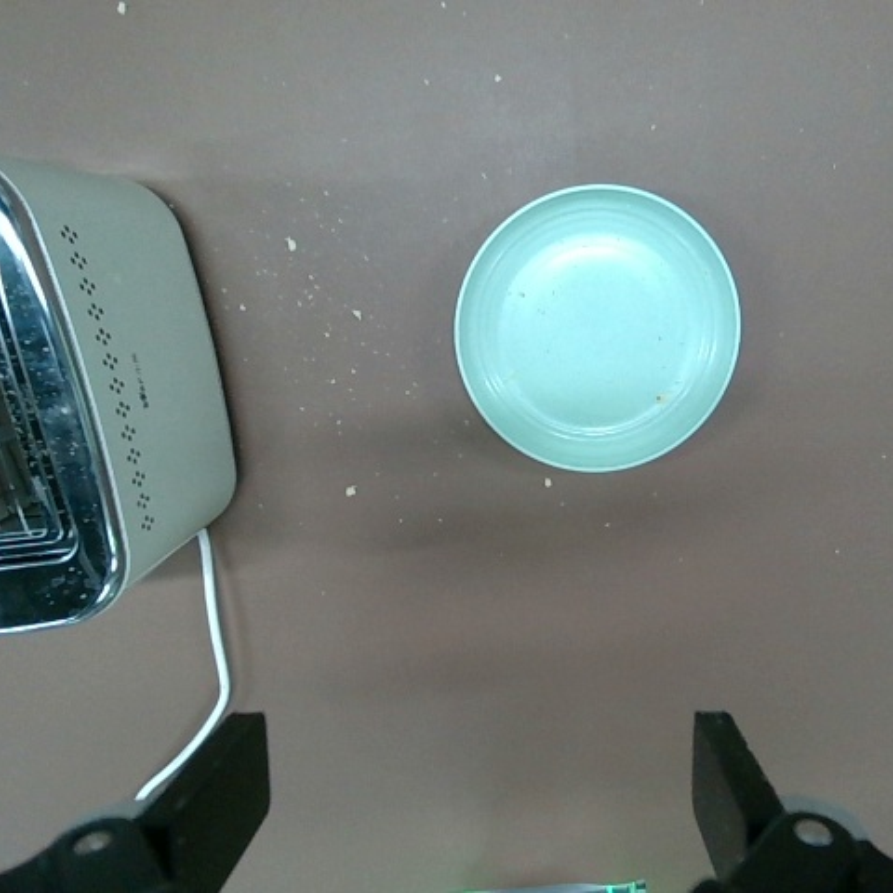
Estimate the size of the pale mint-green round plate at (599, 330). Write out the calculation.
Actual span ≈ 19.9 cm
Opposite edges: (496, 431), (700, 227)
Span in the image = √((700 − 496)² + (431 − 227)²) = 288 px
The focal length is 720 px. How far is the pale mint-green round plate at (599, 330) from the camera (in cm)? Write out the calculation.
Depth = focal length × actual span ÷ span in the image = 720 × 19.9 ÷ 288 = 49.7 cm
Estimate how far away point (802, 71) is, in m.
0.479
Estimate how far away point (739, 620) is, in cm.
58.6
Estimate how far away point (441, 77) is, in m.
0.479
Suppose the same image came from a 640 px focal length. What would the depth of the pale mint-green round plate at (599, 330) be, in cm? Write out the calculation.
Depth = focal length × actual span ÷ span in the image = 640 × 19.9 ÷ 288 = 44.2 cm
